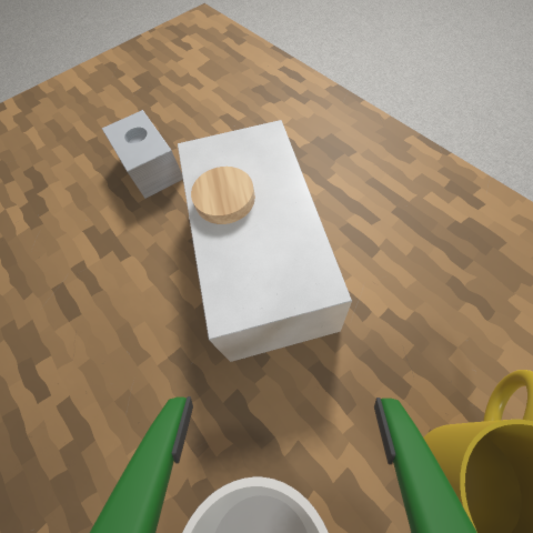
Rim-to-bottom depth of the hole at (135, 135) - 1 cm
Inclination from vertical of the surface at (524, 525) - 1°
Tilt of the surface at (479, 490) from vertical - 90°
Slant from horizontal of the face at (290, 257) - 0°
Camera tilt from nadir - 28°
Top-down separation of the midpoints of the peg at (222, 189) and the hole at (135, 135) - 16 cm
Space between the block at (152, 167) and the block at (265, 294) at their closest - 3 cm
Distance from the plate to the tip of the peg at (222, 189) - 1 cm
